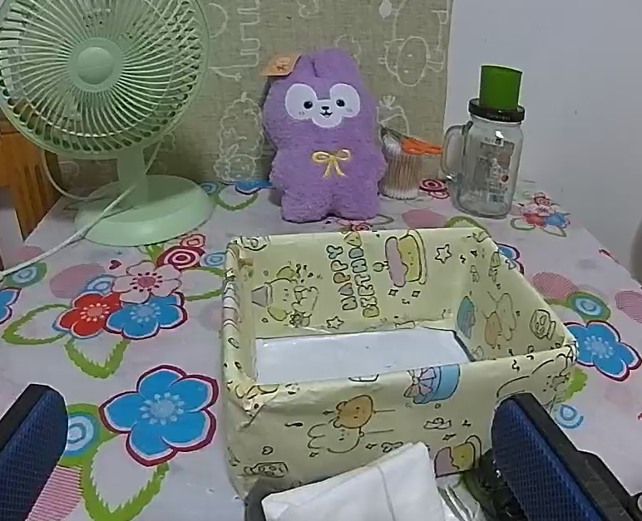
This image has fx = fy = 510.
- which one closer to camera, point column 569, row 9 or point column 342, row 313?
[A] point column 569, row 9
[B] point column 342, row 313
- B
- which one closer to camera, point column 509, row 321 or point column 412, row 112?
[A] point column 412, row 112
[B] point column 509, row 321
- B
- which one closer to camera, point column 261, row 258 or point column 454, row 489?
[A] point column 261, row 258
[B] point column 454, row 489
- B
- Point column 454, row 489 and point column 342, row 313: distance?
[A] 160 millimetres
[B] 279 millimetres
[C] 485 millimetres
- A
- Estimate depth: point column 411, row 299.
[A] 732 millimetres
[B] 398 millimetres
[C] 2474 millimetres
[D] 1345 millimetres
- B
